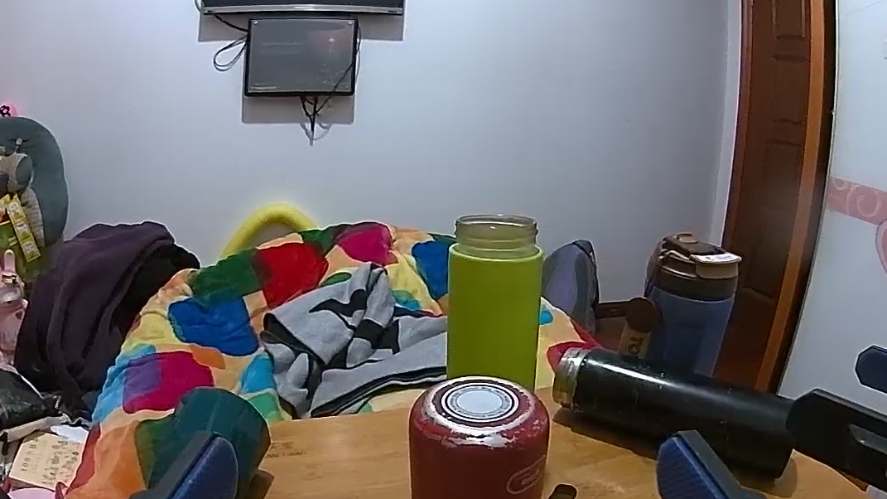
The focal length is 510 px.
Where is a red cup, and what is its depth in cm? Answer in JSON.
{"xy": [478, 430], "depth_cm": 19.3}
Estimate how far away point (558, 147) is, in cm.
214.8
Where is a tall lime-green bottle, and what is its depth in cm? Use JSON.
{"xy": [496, 262], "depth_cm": 31.0}
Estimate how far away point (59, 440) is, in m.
0.606
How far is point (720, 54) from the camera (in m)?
2.248
